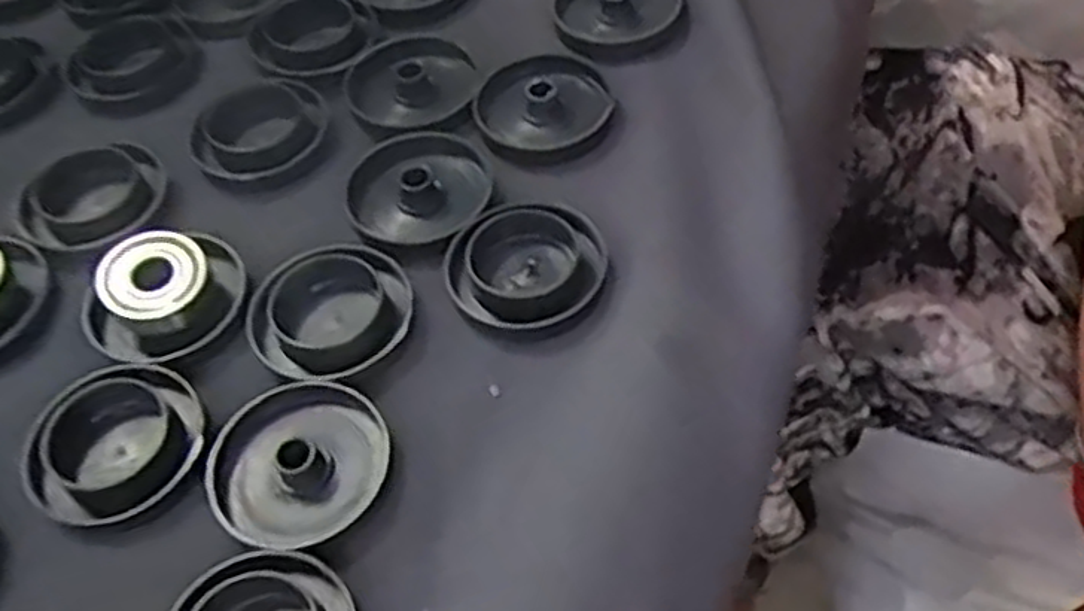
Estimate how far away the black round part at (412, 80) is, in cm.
24.2
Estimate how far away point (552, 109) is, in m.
0.23
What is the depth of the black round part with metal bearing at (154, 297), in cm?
20.2
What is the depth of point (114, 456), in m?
0.18
